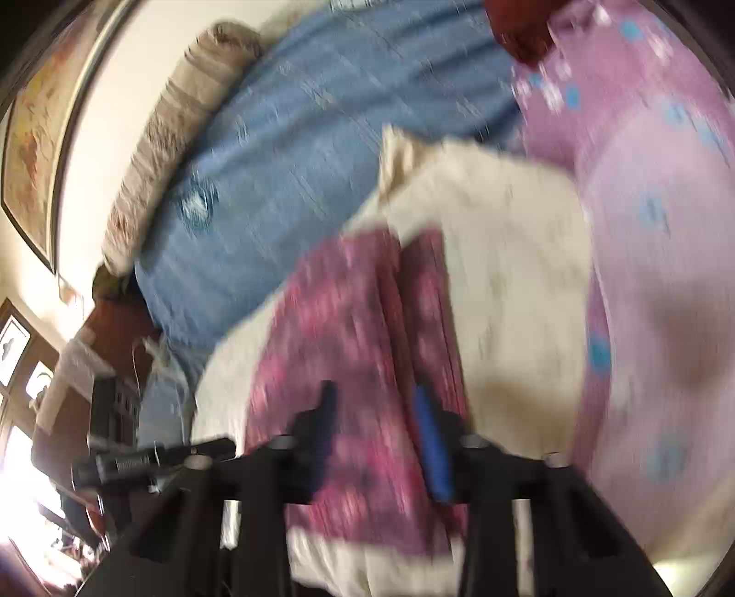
Q: Camera-to-spot at x=153, y=281 range?
A: About 706 millimetres.
Q: Figure out whether the spot at x=331, y=109 or the spot at x=257, y=481 is nearer the camera.
A: The spot at x=257, y=481.
Q: Can you tell if the spot at x=546, y=340 is closer to the camera than the spot at x=340, y=223? Yes or no?
A: Yes.
Q: how far away is the spot at x=224, y=370 from the camera in this shot
A: About 560 millimetres.
